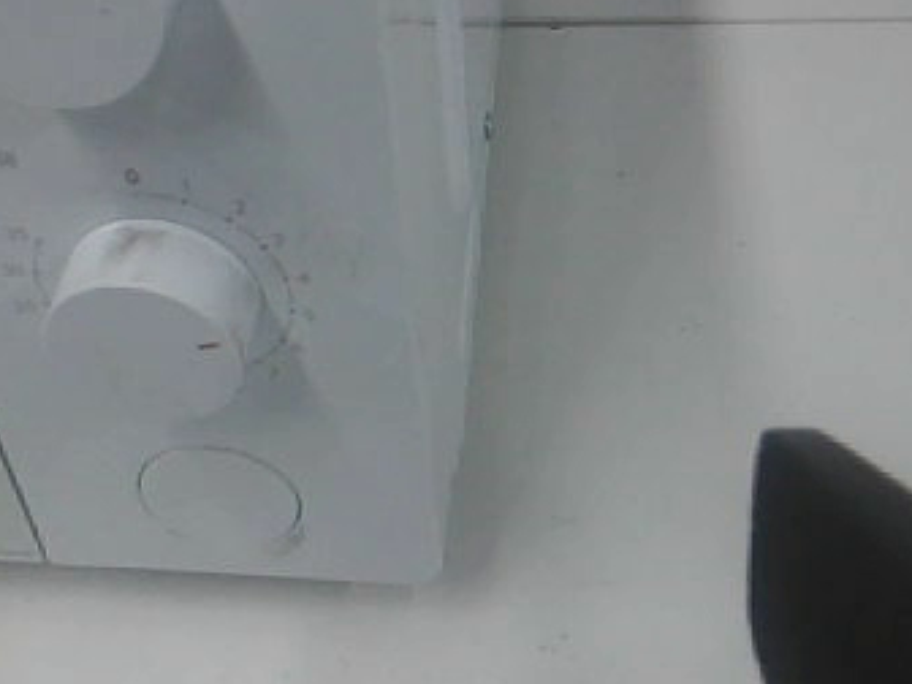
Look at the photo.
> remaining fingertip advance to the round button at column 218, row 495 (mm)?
Approx. 140 mm.
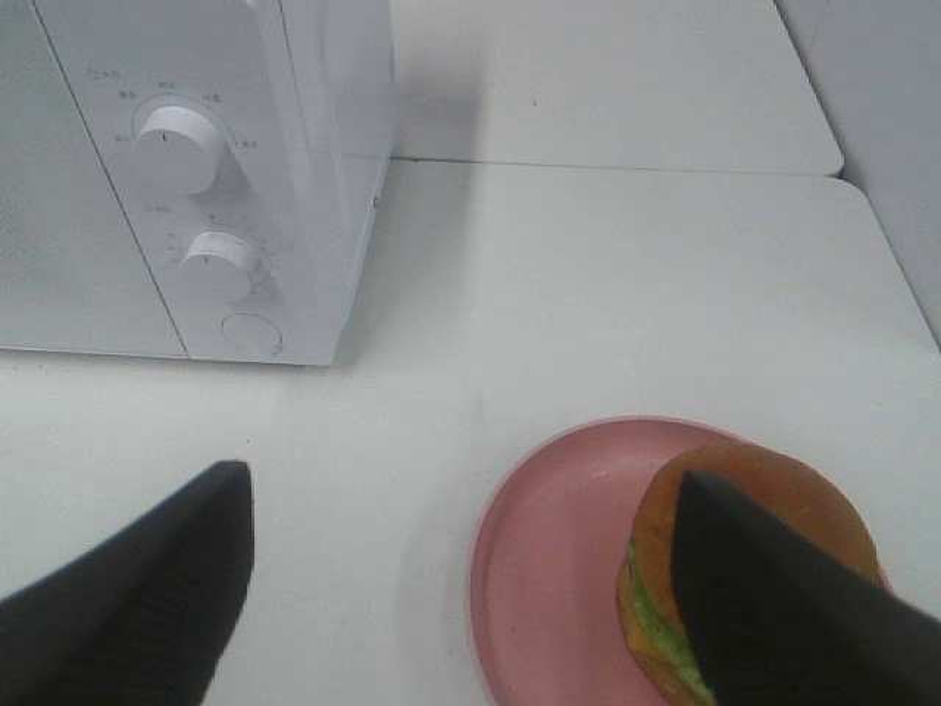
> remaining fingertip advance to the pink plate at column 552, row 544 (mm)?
Approx. 223 mm.
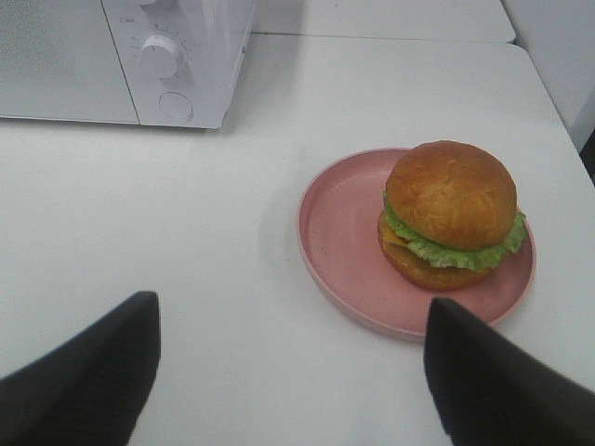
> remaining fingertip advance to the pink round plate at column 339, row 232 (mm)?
Approx. 293 mm.
